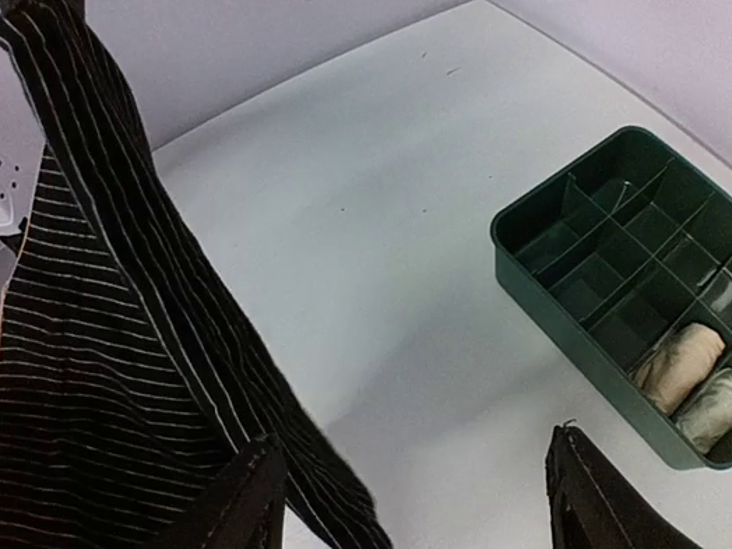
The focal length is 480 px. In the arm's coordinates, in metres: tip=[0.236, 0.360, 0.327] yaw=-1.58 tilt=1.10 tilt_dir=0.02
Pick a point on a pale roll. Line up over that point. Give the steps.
Pale roll: pixel (721, 403)
Going straight down, the gripper lands at: (441, 508)
Gap right in the image ~ 0.253 m
Gap up in the image ~ 0.055 m
Image right, in the arm's axes = (cos(yaw), sin(yaw)) = (cos(-1.58), sin(-1.58)) = (-0.009, -1.000)
Image up, in the arm's axes = (-sin(yaw), cos(yaw)) = (1.000, -0.009)
Move = gap right * image right + gap up * image up = 0.253 * (-0.009, -1.000) + 0.055 * (1.000, -0.009) = (0.053, -0.253) m
Goal = tip + move = (0.236, 0.360) + (0.053, -0.253) = (0.289, 0.107) m
Distance to move = sqrt(0.053**2 + (-0.253)**2) = 0.258 m
Lined up before the move (within 0.02 m)? 0.258 >= 0.02, so no
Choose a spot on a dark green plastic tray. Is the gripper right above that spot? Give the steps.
Dark green plastic tray: pixel (581, 340)
Going straight down, the gripper lands at: (441, 508)
Gap right in the image ~ 0.124 m
Gap up in the image ~ 0.127 m
Image right, in the arm's axes = (cos(yaw), sin(yaw)) = (cos(-1.58), sin(-1.58)) = (-0.009, -1.000)
Image up, in the arm's axes = (-sin(yaw), cos(yaw)) = (1.000, -0.009)
Move = gap right * image right + gap up * image up = 0.124 * (-0.009, -1.000) + 0.127 * (1.000, -0.009) = (0.126, -0.125) m
Goal = tip + move = (0.236, 0.360) + (0.126, -0.125) = (0.362, 0.235) m
Distance to move = sqrt(0.126**2 + (-0.125)**2) = 0.177 m
Lined up (within 0.02 m)? 0.177 >= 0.02, so no
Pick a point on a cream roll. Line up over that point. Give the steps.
Cream roll: pixel (679, 368)
Going straight down, the gripper lands at: (441, 508)
Gap right in the image ~ 0.215 m
Gap up in the image ~ 0.094 m
Image right, in the arm's axes = (cos(yaw), sin(yaw)) = (cos(-1.58), sin(-1.58)) = (-0.009, -1.000)
Image up, in the arm's axes = (-sin(yaw), cos(yaw)) = (1.000, -0.009)
Move = gap right * image right + gap up * image up = 0.215 * (-0.009, -1.000) + 0.094 * (1.000, -0.009) = (0.092, -0.216) m
Goal = tip + move = (0.236, 0.360) + (0.092, -0.216) = (0.328, 0.144) m
Distance to move = sqrt(0.092**2 + (-0.216)**2) = 0.235 m
Lined up before the move (within 0.02 m)? 0.235 >= 0.02, so no
